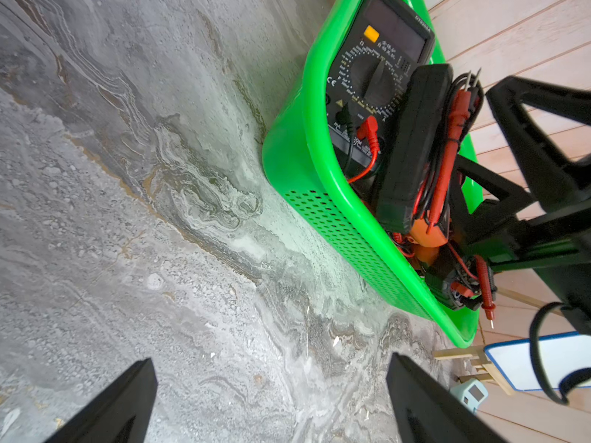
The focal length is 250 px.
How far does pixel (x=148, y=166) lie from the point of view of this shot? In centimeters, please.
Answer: That's 16.1 centimeters.
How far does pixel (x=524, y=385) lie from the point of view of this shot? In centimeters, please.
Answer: That's 55.5 centimeters.
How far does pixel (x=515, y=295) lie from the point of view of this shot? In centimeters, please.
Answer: That's 54.5 centimeters.
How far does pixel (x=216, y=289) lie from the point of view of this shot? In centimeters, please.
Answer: That's 18.9 centimeters.
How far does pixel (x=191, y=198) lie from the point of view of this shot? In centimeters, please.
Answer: That's 18.1 centimeters.
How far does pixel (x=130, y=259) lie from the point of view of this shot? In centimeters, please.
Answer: That's 14.8 centimeters.
